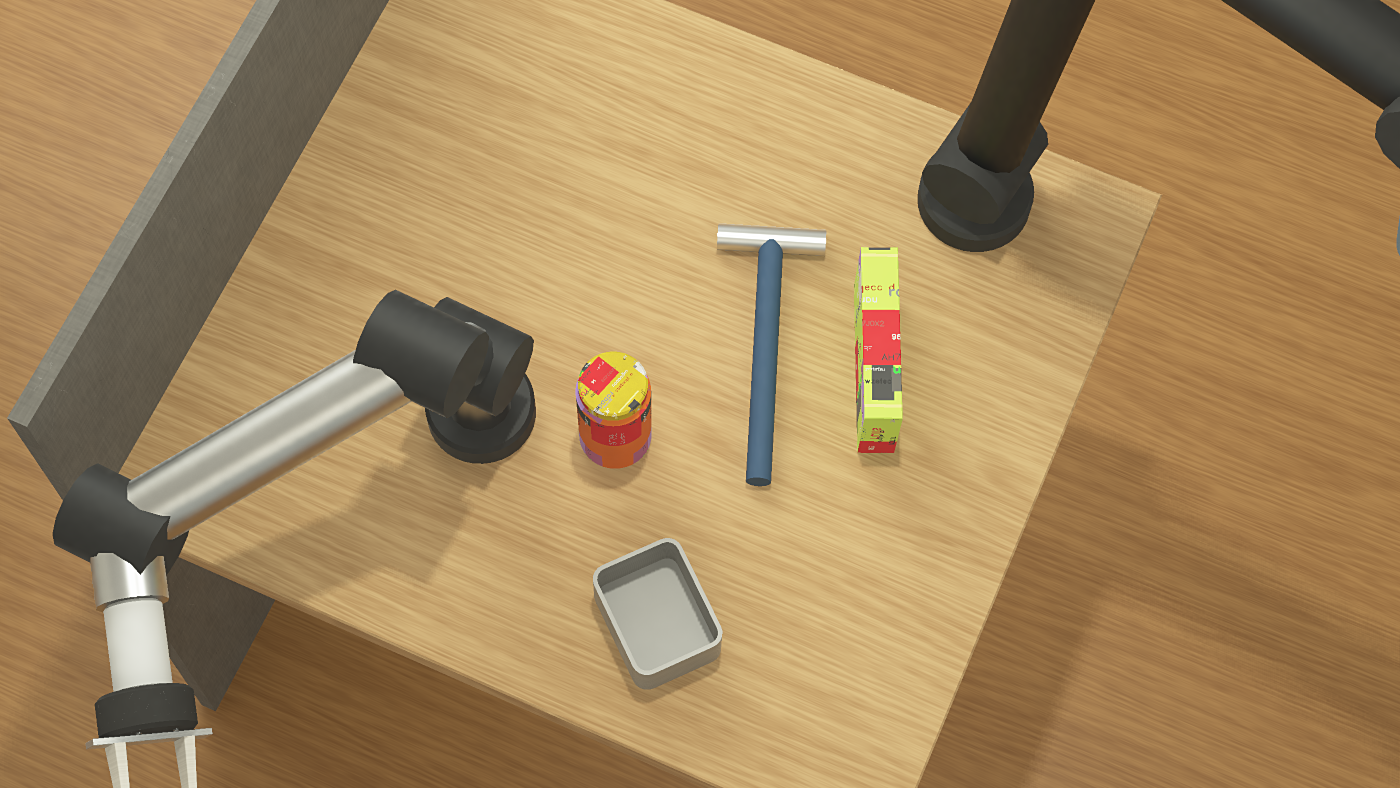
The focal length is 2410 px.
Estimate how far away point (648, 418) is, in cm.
230.5
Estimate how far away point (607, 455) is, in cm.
233.5
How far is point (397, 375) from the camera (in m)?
2.065
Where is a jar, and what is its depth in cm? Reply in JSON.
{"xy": [614, 410], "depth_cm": 224.7}
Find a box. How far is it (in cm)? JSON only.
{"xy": [877, 350], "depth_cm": 232.5}
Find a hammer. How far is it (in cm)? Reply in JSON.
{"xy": [766, 326], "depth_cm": 240.7}
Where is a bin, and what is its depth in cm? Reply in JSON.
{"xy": [657, 613], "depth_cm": 231.5}
